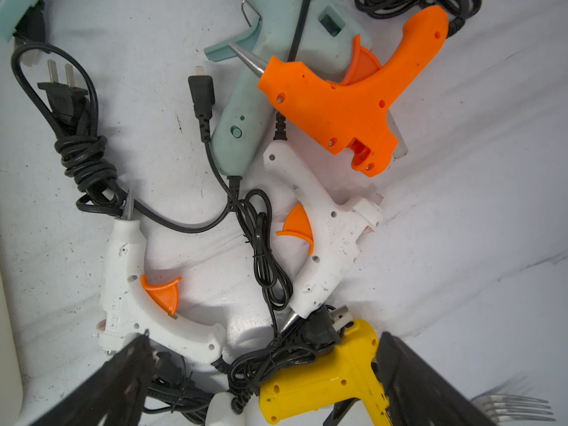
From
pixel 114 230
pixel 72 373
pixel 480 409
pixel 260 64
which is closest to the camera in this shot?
pixel 260 64

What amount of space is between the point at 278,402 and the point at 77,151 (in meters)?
0.243

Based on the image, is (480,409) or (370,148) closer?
(370,148)

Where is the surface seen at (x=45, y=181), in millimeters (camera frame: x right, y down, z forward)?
(-208, -25, 194)

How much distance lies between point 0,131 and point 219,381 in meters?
0.279

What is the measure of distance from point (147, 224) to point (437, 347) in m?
0.278

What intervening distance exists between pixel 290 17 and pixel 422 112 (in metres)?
0.131

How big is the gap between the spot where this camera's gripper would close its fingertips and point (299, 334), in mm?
113

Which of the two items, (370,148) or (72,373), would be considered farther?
(72,373)

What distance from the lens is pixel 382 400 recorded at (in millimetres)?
193

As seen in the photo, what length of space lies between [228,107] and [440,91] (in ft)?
0.589

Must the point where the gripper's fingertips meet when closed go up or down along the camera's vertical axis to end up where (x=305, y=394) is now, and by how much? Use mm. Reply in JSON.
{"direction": "down", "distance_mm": 84}

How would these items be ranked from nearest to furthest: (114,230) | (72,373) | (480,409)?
(114,230)
(72,373)
(480,409)

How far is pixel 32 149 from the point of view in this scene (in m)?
0.191

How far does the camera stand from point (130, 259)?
0.184 m

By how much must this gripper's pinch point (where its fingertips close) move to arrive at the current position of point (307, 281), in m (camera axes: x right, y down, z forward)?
(0.024, 0.001, 0.098)

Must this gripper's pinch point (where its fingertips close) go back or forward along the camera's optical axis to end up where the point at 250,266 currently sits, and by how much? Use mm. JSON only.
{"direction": "forward", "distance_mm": 116}

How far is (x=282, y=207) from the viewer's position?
0.689 feet

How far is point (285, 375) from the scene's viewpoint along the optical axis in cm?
19.8

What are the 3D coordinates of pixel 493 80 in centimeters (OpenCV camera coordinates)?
(17.6, -10.5, 21.4)

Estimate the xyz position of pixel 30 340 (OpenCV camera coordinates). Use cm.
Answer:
(-22.9, 10.7, 19.9)

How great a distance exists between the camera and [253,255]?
210 mm

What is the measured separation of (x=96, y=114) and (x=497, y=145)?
0.336 meters

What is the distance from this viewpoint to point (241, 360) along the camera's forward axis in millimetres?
198

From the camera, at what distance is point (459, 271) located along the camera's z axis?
0.723ft

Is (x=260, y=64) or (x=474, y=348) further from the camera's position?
(x=474, y=348)

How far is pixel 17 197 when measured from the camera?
0.192 metres
